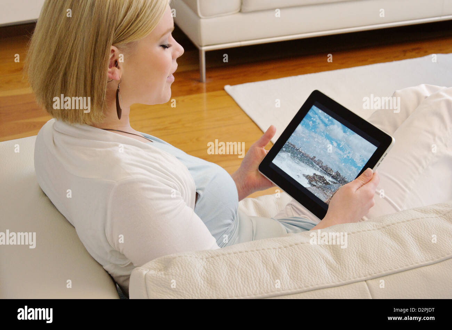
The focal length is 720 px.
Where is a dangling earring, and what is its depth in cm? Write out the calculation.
Location: (118, 101)
Edge pixels: (118, 118), (120, 78)
Span in pixels = √((120 − 118)² + (118 − 78)²) = 40 px
Real span ≈ 7.6 cm
Distance from the camera = focal length × real span ÷ span in pixels = 720 × 7.6 ÷ 40 = 136.8 cm
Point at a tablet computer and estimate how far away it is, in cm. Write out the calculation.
Location: (323, 152)
Edge pixels: (274, 183), (369, 123)
Span in pixels = √((369 − 274)² + (183 − 123)²) = 112 px
Real span ≈ 23.2 cm
Distance from the camera = focal length × real span ÷ span in pixels = 720 × 23.2 ÷ 112 = 149.1 cm
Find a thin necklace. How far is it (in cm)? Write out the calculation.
Location: (128, 133)
Edge pixels: (102, 129), (153, 141)
Span in pixels = √((153 − 102)² + (141 − 129)²) = 52 px
Real span ≈ 9.9 cm
Distance from the camera = focal length × real span ÷ span in pixels = 720 × 9.9 ÷ 52 = 137.1 cm
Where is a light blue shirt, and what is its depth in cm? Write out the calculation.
Location: (209, 192)
Edge pixels: (141, 132), (235, 234)
Span in pixels = √((235 − 141)² + (234 − 132)²) = 139 px
Real span ≈ 26.7 cm
Distance from the camera = focal length × real span ÷ span in pixels = 720 × 26.7 ÷ 139 = 138.3 cm
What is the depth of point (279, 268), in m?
1.027
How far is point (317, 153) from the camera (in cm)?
149.6
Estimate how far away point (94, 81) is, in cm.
127.7
